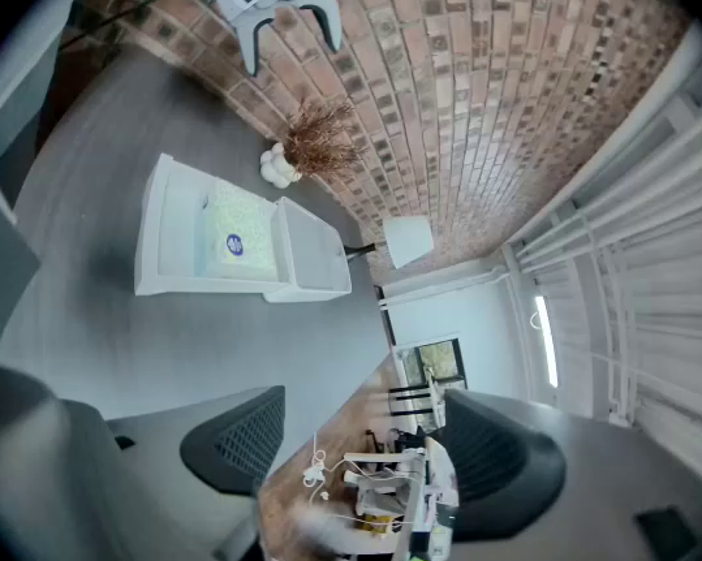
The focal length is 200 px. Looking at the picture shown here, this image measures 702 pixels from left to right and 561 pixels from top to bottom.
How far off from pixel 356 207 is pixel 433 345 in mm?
3185

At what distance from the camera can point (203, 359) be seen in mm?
225

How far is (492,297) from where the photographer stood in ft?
9.848

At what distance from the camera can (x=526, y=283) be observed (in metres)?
2.420

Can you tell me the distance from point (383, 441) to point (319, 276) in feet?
9.309

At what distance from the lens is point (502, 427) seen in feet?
0.141

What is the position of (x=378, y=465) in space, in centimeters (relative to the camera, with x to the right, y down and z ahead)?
(25.5, 184.6, 147.6)

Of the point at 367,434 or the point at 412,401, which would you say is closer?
the point at 367,434

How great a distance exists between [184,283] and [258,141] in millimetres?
486

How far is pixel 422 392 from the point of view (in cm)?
302.0

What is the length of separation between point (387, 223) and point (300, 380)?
0.599m

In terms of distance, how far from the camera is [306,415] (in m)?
0.358

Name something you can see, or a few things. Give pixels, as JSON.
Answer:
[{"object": "box", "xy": [158, 233]}]

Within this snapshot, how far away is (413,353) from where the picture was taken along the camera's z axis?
347.3cm

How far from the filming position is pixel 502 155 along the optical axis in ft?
2.377

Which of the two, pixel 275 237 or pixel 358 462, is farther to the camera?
pixel 358 462

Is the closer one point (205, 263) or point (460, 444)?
point (460, 444)

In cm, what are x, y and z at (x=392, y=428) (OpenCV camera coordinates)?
(63.5, 231.7, 254.2)
